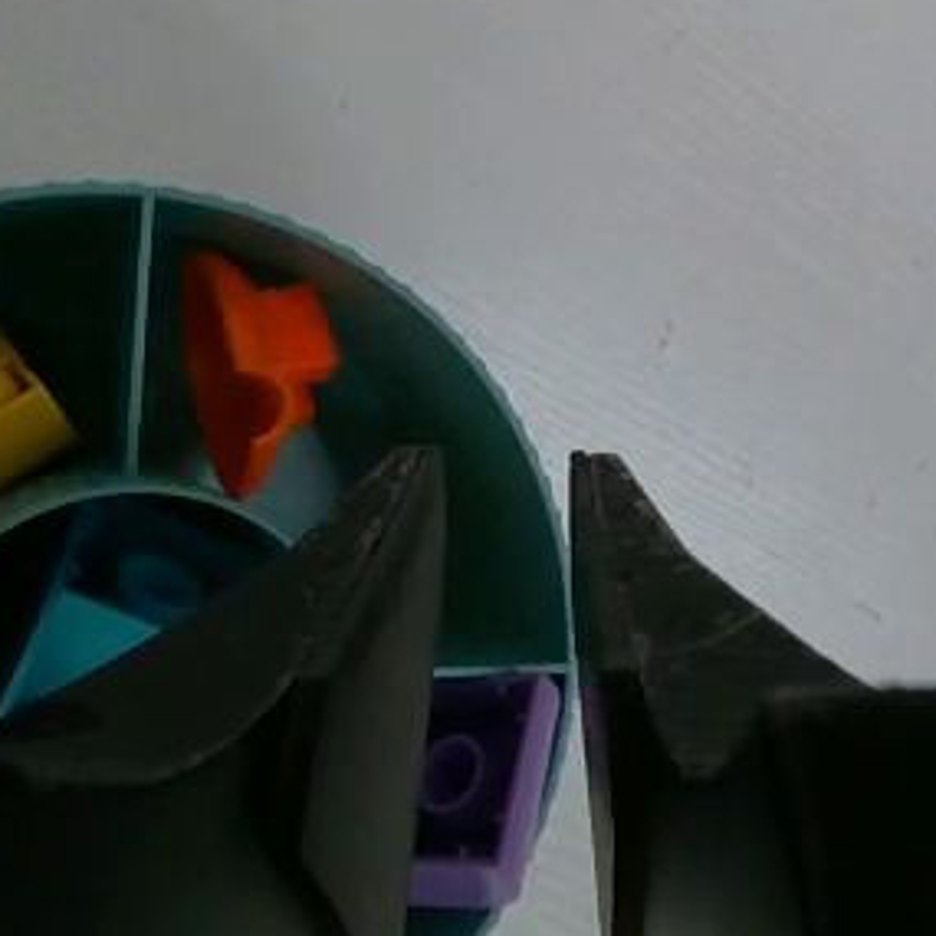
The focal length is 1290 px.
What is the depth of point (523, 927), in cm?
31.2
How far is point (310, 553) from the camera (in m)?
0.109
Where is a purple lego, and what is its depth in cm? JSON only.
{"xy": [490, 727], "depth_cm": 21.2}
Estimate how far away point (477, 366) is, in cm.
21.3
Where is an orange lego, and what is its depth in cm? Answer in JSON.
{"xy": [257, 343], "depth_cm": 19.4}
